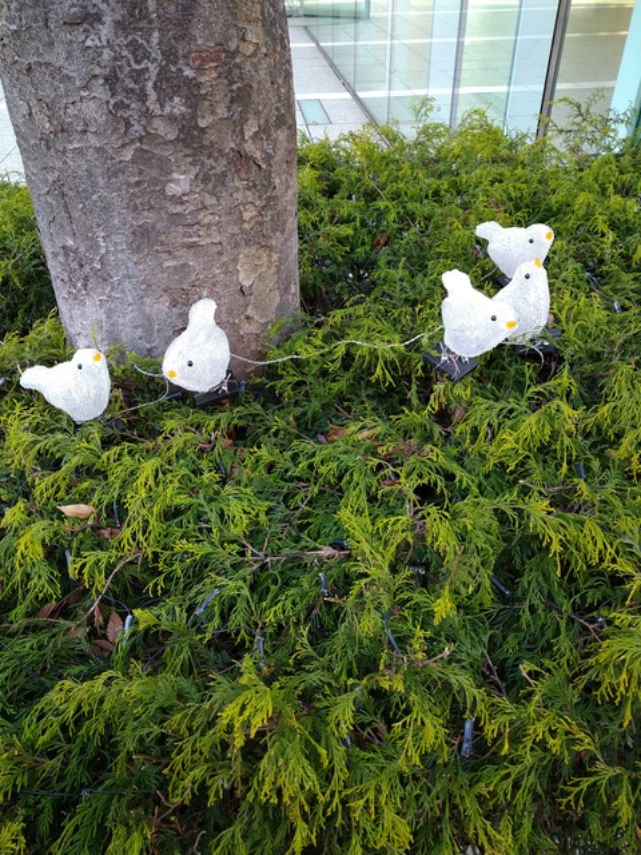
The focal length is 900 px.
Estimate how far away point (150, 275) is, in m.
1.362
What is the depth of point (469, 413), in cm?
128.3
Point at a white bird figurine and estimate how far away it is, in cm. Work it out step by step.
Position in the image: (198, 352)
Edges: (190, 390), (210, 299)
Size in the image = sqrt((210 - 190)^2 + (390 - 299)^2) = 93 px
Real size: about 13.5 cm
Distance from the camera = focal length * real size / size in the image = 900 * 13.5 / 93 = 130.6 cm
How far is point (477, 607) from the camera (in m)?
1.124
